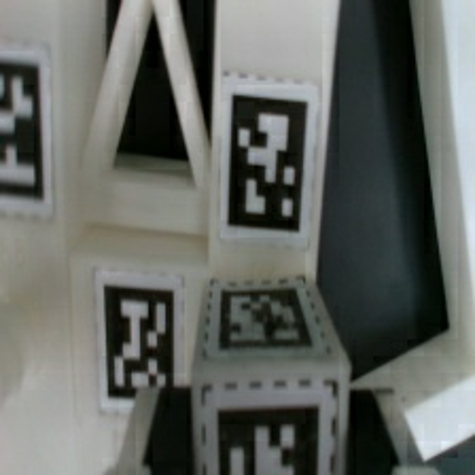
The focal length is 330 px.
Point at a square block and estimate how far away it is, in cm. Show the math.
Pixel: (270, 370)
Edges: (194, 376), (348, 376)
Span in pixels = 348 − 194 = 154 px
Real span ≈ 3.0 cm
Distance from the camera = focal length × real span ÷ span in pixels = 330 × 3.0 ÷ 154 = 6.4 cm
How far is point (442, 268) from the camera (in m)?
0.193
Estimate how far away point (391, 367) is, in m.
0.201
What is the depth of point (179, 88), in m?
0.099
